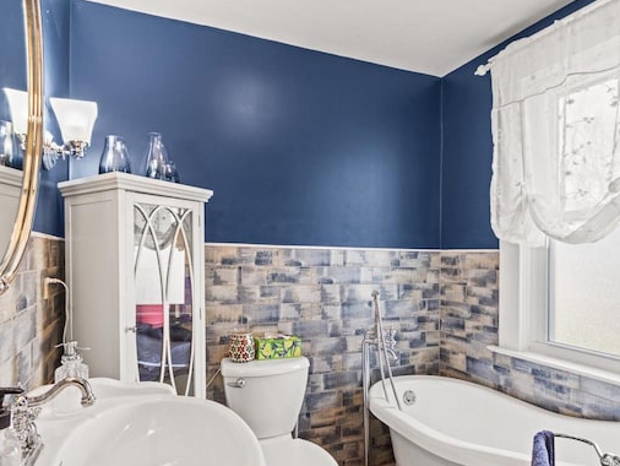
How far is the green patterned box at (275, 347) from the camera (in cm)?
211.1
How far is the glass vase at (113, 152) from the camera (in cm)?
167.7
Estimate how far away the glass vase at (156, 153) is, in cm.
180.0
